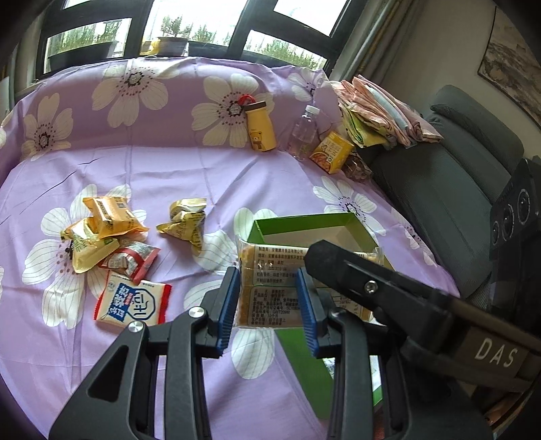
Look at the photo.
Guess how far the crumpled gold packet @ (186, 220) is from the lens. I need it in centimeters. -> 26.0 cm or so.
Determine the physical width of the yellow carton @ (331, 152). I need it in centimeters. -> Around 9.6 cm across.
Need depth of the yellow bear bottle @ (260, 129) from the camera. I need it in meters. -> Close to 0.522 m.
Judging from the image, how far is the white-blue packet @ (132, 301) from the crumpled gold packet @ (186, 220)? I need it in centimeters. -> Around 12.9 cm.
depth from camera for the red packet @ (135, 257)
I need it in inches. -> It's about 8.9 in away.
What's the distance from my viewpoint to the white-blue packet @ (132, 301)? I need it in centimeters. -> Somewhere near 19.4 cm.
